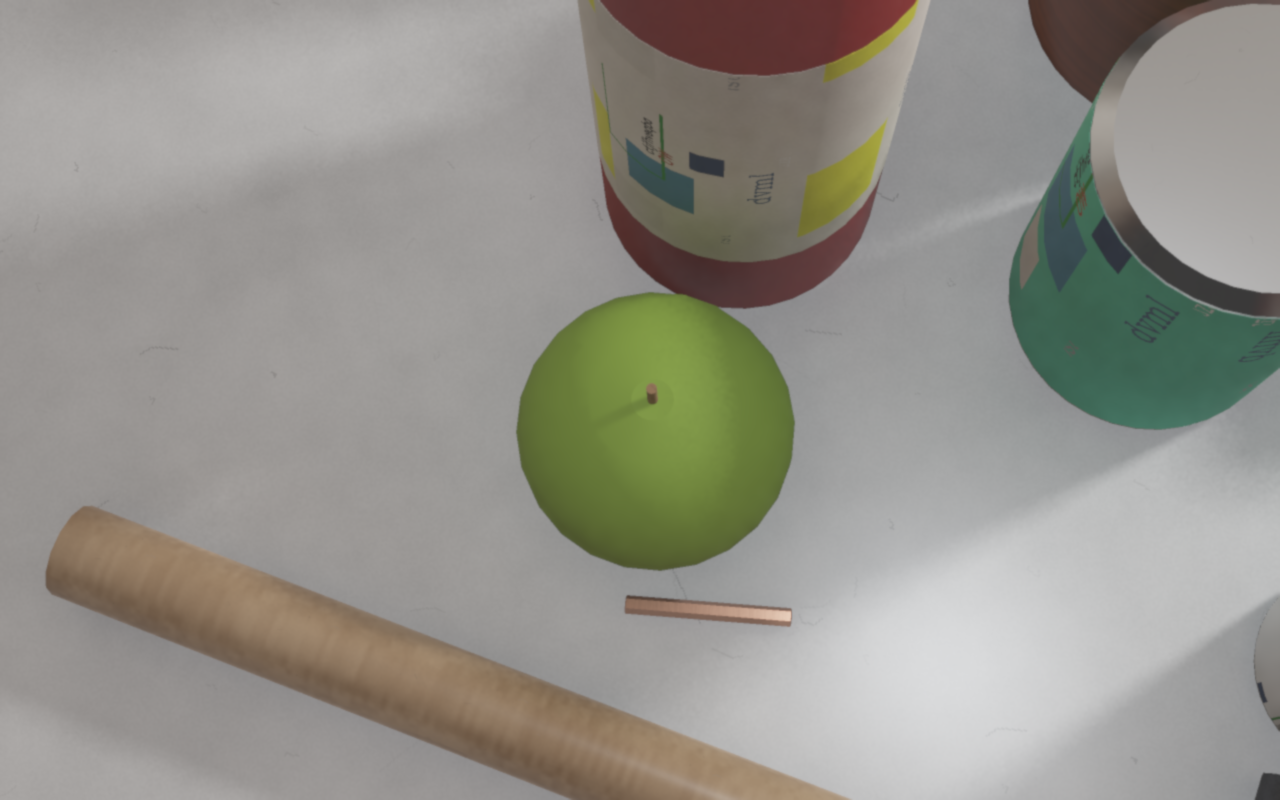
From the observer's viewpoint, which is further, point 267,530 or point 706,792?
point 267,530

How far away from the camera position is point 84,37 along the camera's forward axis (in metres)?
0.507

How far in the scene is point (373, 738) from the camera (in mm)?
455

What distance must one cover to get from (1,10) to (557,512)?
235 mm

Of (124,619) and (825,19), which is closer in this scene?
(825,19)

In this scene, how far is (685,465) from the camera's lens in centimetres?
40.8

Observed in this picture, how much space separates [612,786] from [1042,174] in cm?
20.7

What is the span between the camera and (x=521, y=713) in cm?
43.0

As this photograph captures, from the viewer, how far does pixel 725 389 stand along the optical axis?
412 millimetres

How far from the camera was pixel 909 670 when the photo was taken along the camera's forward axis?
17.91 inches

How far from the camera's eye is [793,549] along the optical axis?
46.4cm

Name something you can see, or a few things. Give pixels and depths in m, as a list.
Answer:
- can (1164, 228): 0.367 m

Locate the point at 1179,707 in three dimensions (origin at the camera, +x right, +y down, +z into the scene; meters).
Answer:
(0.139, 0.079, 0.451)

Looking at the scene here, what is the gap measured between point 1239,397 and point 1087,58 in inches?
3.99

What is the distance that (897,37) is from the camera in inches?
13.61

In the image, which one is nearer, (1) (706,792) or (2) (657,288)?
(1) (706,792)

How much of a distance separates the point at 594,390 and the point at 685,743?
0.303 ft

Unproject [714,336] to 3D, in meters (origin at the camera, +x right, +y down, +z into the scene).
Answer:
(0.018, -0.015, 0.419)
